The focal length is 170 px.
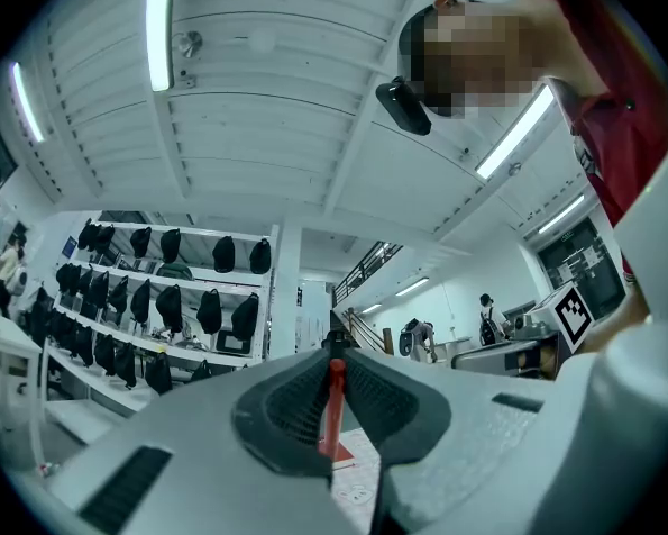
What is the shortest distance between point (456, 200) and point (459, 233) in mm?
876

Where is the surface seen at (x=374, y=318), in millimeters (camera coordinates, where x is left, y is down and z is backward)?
(-1469, 1857, -5934)

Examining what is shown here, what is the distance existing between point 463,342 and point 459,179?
9.963 ft

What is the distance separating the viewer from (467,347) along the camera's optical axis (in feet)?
8.898

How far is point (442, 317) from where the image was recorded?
3.647 m

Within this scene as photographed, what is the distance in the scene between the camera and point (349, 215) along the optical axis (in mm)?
2372

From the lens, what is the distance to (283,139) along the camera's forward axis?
4.739 ft

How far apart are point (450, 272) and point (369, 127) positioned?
144.09 inches

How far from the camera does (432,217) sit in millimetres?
2507

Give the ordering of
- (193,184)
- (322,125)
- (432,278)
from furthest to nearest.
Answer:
(432,278) > (193,184) > (322,125)

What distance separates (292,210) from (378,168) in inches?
46.86

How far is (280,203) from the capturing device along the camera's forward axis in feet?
6.956

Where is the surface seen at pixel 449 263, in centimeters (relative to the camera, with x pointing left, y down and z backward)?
(-281.0, -9.6, -367.7)

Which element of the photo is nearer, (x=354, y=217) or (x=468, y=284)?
(x=354, y=217)

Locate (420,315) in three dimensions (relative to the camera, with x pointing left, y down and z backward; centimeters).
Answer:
(-238.7, 131.8, -431.2)

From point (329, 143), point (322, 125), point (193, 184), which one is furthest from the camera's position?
point (193, 184)

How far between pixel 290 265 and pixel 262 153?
1.262 m

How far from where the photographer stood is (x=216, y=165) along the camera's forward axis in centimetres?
155.5

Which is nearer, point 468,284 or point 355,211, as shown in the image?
point 355,211

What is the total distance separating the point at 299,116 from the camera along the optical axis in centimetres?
125.1

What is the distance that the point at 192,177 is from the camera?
160.0cm

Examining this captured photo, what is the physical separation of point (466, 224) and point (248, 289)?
133.13 inches

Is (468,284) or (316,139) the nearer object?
(316,139)
